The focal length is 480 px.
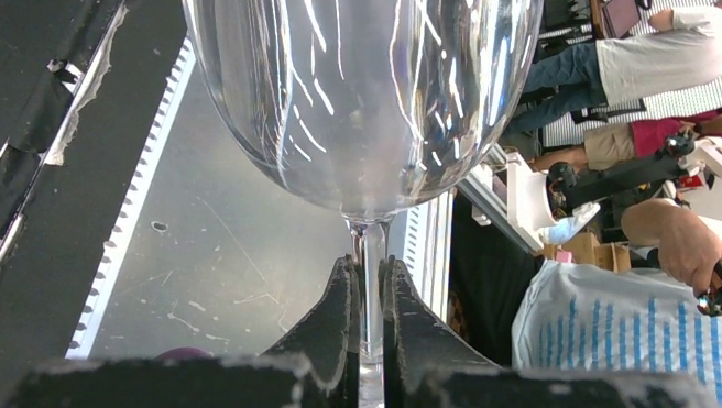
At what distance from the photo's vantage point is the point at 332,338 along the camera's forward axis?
81 mm

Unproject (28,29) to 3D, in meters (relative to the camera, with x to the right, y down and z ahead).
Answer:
(-0.211, -0.111, 0.308)

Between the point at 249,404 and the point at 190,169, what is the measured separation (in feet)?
1.235

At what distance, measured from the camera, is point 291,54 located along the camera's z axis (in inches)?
3.25

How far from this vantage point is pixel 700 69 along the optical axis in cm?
223.7

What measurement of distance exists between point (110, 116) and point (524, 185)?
743mm

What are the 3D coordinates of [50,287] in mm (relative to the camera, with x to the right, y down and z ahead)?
(-186, 50, 292)

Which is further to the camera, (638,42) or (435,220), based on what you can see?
(638,42)

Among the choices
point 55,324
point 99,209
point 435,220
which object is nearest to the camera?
point 55,324

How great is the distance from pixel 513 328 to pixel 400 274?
0.950 meters

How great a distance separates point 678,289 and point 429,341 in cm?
92.7

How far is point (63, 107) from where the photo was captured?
316mm

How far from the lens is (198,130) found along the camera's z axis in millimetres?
397

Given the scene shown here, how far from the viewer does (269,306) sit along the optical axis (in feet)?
1.387

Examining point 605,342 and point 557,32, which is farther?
point 557,32

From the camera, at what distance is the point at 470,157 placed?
100 millimetres

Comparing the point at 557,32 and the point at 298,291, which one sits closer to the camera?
the point at 298,291

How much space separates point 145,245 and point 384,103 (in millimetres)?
306

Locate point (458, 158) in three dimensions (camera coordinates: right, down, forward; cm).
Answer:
(2.0, -0.9, 9.8)

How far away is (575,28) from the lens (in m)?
3.480

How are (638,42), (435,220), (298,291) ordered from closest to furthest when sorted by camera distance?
1. (298,291)
2. (435,220)
3. (638,42)

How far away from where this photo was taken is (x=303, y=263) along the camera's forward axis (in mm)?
467

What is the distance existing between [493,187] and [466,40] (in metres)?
0.840
